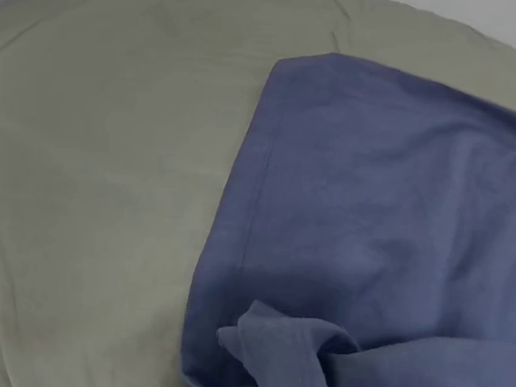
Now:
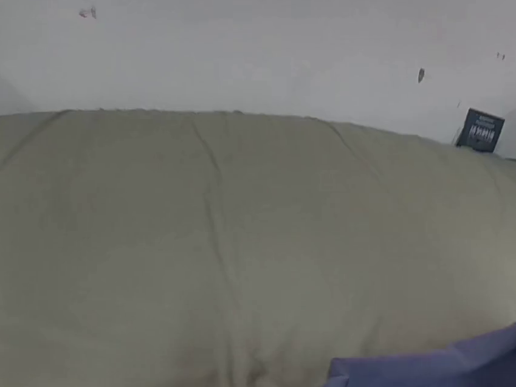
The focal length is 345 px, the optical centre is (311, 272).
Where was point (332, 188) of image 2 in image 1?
[478, 69]
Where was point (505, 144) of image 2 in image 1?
out of view
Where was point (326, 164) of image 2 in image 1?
[470, 52]
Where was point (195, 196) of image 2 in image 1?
[318, 29]
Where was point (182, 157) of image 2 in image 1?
[308, 5]
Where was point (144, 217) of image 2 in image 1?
[253, 32]
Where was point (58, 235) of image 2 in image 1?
[144, 34]
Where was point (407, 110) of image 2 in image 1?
out of view
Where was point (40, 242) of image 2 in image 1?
[121, 37]
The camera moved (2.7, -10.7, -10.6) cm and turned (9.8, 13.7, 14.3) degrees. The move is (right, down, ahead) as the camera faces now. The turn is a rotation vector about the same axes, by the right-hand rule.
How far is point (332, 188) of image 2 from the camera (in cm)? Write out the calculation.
In image 1: (478, 69)
Lens distortion: too large to triangulate
Estimated depth ≈ 60.1 cm
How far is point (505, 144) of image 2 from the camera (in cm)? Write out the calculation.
In image 1: out of view, so can't triangulate
Estimated depth ≈ 113.4 cm
